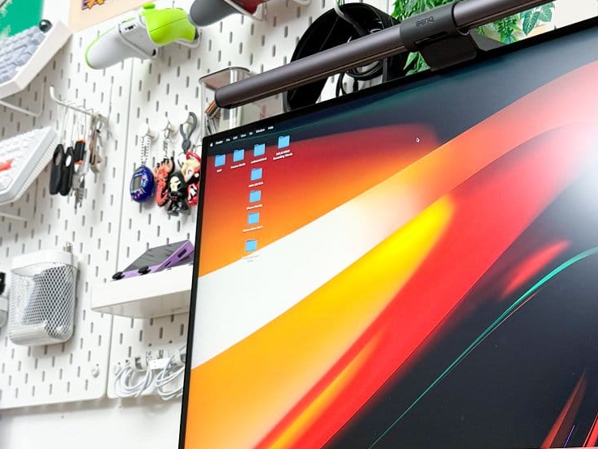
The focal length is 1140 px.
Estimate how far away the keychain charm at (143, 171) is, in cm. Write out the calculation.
Opposite edges: (146, 129), (146, 203)
Physical size parallel to the image plane ≈ 11.9 cm
Apparent size = 203 − 129 = 74 px
Distance = focal length × physical size ÷ apparent size = 1140 × 11.9 ÷ 74 = 183.3 cm
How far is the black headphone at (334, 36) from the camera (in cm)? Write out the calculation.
Opposite edges: (284, 97), (408, 55)
Physical size parallel to the image plane ≈ 17.2 cm
Apparent size = √((408 − 284)² + (97 − 55)²) = 131 px
Distance = focal length × physical size ÷ apparent size = 1140 × 17.2 ÷ 131 = 149.7 cm
